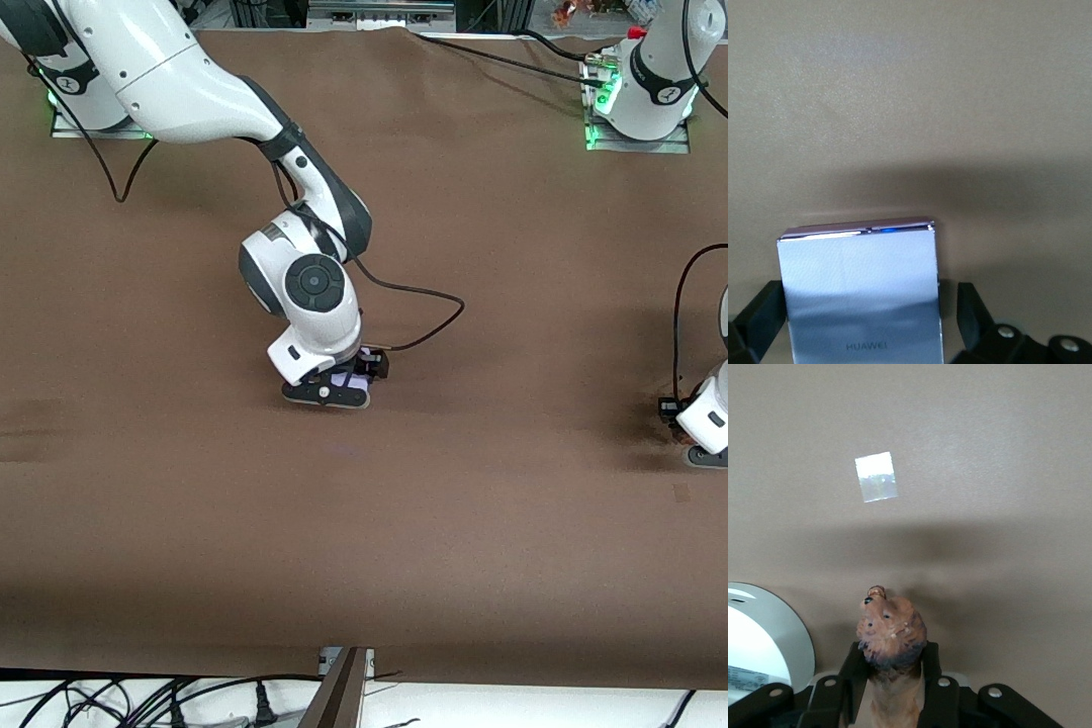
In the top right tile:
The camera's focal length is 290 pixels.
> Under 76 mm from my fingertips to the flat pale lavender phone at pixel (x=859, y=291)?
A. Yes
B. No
A
